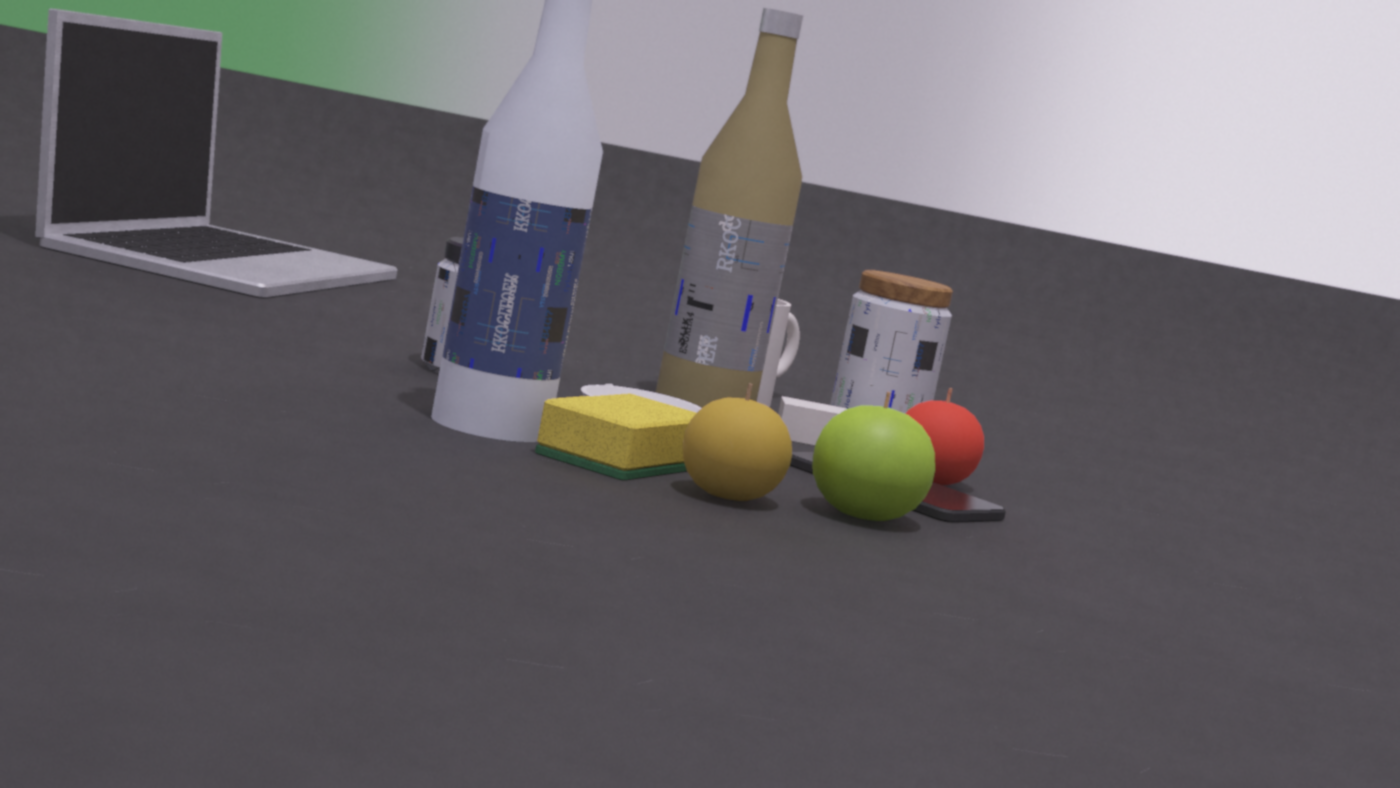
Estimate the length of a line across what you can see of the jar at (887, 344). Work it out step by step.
Real size ~ 7.4 cm
Endpoints: (845, 335), (942, 356)
Size in pixels = sqrt((942 - 845)**2 + (356 - 335)**2) = 99 px
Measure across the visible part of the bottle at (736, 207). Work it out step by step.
Real size ~ 7.5 cm
Endpoints: (693, 199), (793, 219)
Size in pixels = sqrt((793 - 693)**2 + (219 - 199)**2) = 102 px
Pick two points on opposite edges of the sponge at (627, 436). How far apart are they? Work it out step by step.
Real size ~ 8.9 cm
Endpoints: (541, 421), (682, 447)
Size in pixels = sqrt((682 - 541)**2 + (447 - 421)**2) = 143 px
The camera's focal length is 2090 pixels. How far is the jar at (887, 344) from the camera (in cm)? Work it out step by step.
Depth = focal length * real size / size in pixels = 2090 * 7.4 / 99 = 156.2 cm
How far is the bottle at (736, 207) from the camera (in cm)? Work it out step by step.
Depth = focal length * real size / size in pixels = 2090 * 7.5 / 102 = 153.7 cm
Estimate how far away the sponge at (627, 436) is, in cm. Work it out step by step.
Depth = focal length * real size / size in pixels = 2090 * 8.9 / 143 = 130.1 cm
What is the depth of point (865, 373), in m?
1.556
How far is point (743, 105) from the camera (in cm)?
152.2
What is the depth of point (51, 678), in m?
0.721
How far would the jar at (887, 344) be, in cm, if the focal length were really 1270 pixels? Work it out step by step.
Depth = focal length * real size / size in pixels = 1270 * 7.4 / 99 = 94.9 cm
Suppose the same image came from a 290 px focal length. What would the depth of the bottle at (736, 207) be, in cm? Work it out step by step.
Depth = focal length * real size / size in pixels = 290 * 7.5 / 102 = 21.3 cm
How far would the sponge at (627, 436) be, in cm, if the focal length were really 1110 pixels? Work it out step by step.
Depth = focal length * real size / size in pixels = 1110 * 8.9 / 143 = 69.1 cm
